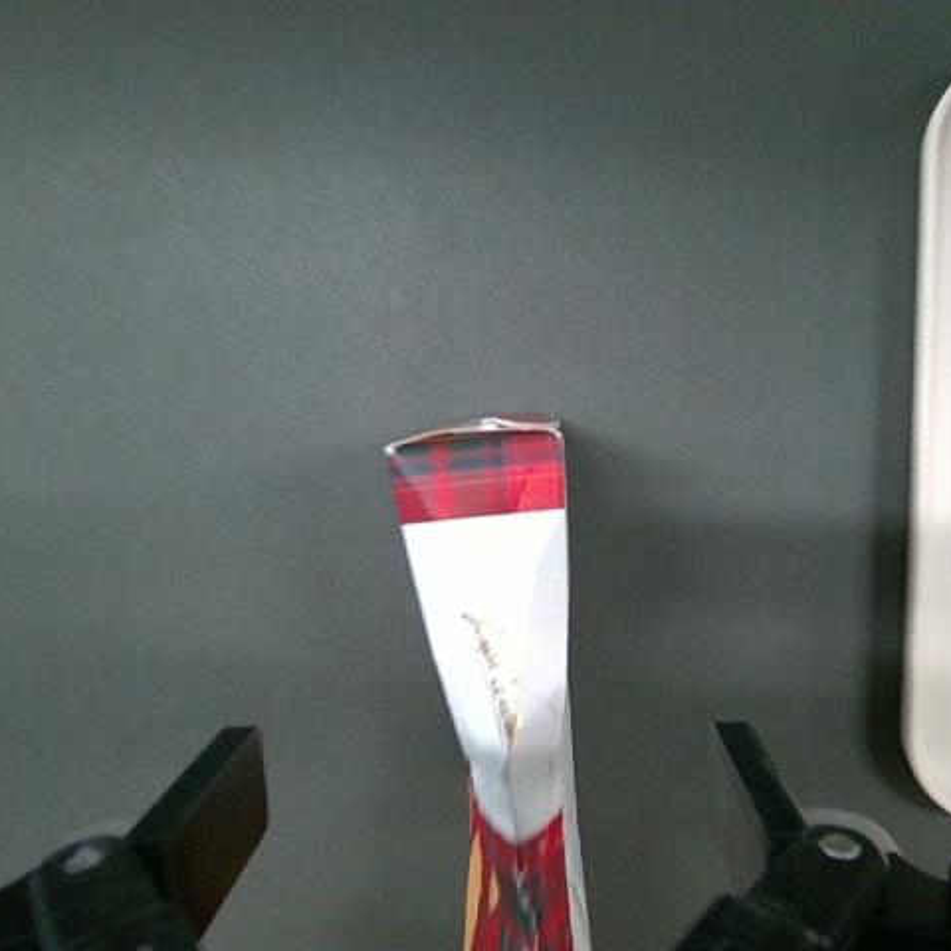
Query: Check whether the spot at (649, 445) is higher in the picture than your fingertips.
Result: Yes.
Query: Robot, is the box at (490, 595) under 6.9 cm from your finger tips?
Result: Yes.
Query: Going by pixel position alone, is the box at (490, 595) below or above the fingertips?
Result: Above.
